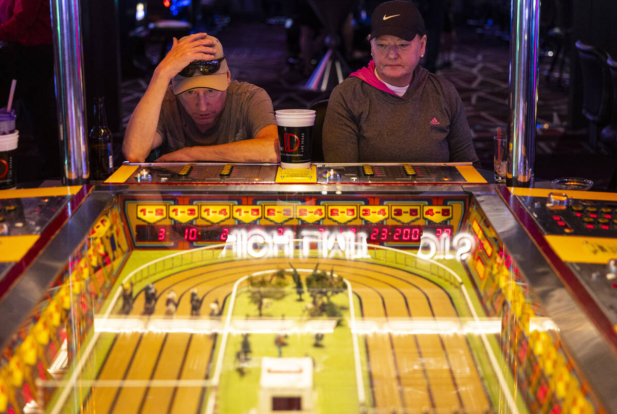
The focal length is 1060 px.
### Width of the beer bottle please. [metres]
0.06 meters

### Do you know how wide the beige baseball cap seen at <203, 73> is in metres?
The beige baseball cap seen at <203, 73>: about 0.18 meters.

### The beer bottle seen at <101, 144> is how far from the man wearing beige cap seen at <201, 111> in metres?
About 0.49 meters.

